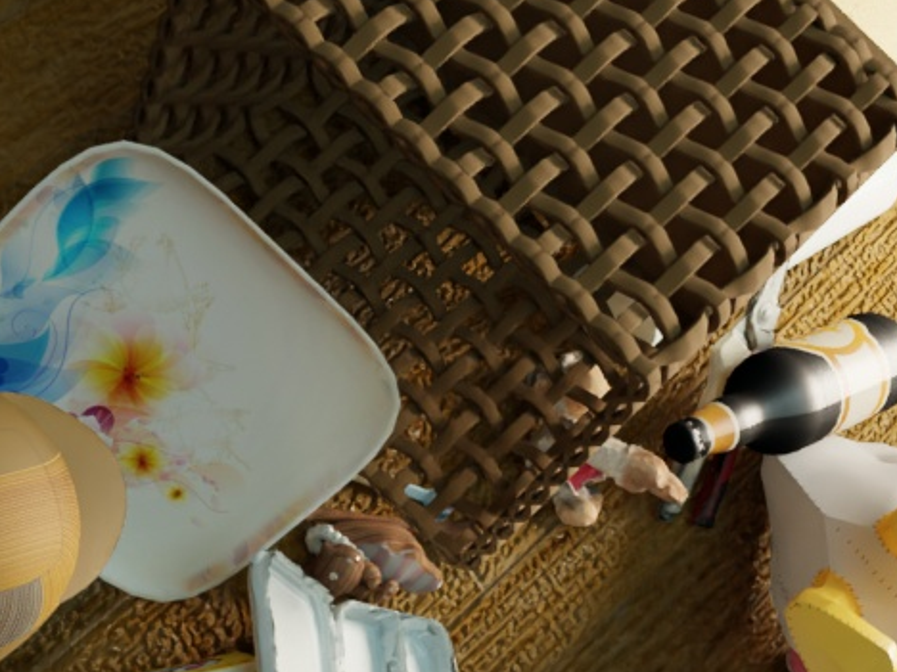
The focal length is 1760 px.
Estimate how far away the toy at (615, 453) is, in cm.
96.3
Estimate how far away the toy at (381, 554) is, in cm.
90.0
